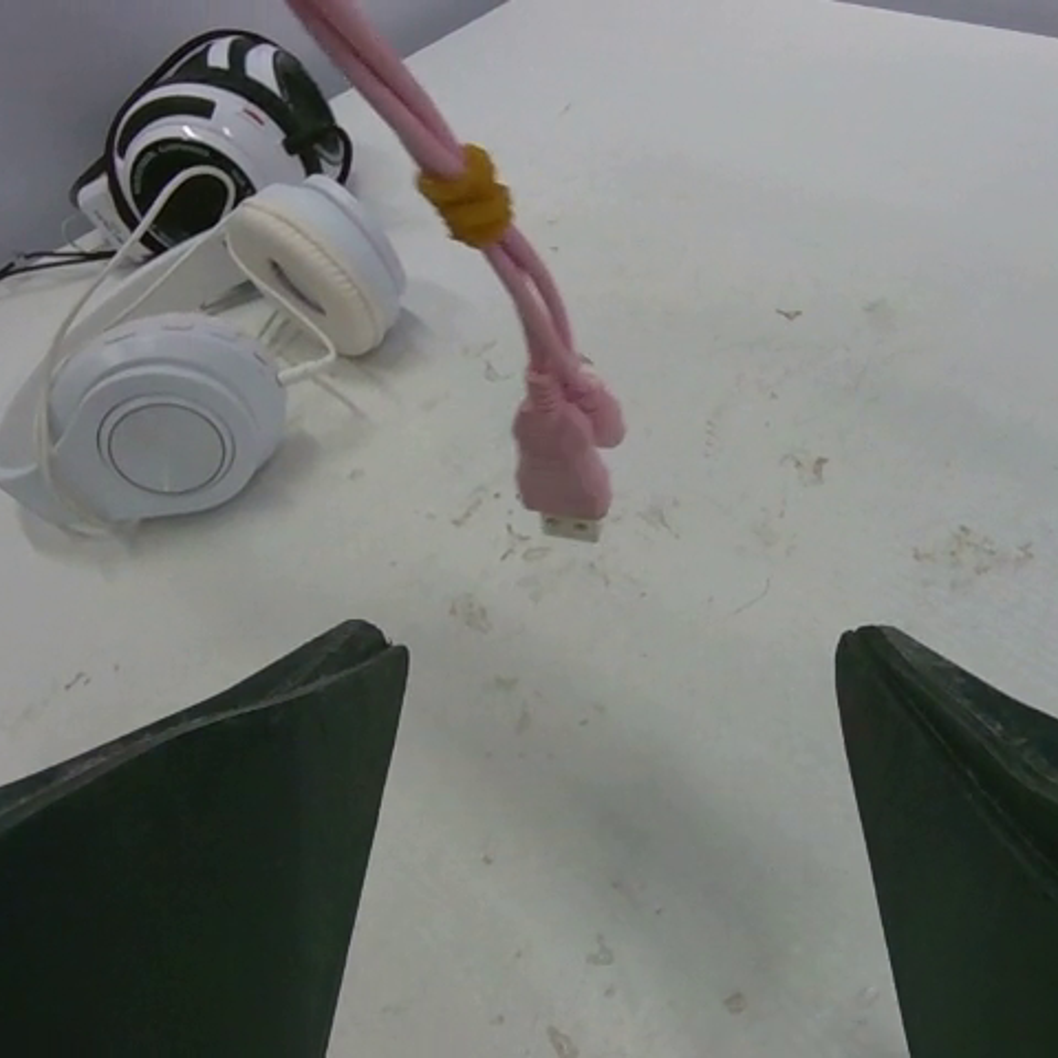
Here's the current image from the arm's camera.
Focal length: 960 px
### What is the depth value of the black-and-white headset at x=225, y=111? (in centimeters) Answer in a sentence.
The camera is separated from the black-and-white headset at x=225, y=111 by 47.4 centimeters.

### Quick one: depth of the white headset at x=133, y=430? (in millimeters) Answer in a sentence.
Looking through the camera, the white headset at x=133, y=430 is about 364 millimeters away.

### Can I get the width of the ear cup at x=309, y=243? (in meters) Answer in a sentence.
The width of the ear cup at x=309, y=243 is 0.078 meters.

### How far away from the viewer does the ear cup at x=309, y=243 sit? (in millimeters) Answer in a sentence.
The ear cup at x=309, y=243 lies at roughly 410 millimeters from the camera.

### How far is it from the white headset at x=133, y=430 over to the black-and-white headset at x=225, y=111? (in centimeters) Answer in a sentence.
The distance from the white headset at x=133, y=430 to the black-and-white headset at x=225, y=111 is 20.3 centimeters.

